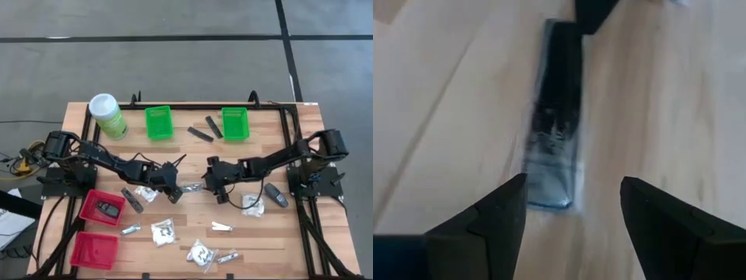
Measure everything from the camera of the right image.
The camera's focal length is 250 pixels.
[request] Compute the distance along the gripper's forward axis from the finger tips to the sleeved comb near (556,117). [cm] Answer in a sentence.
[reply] The along-axis distance from the fingertips to the sleeved comb near (556,117) works out to 5.1 centimeters.
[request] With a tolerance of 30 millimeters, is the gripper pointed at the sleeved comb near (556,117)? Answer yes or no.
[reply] yes
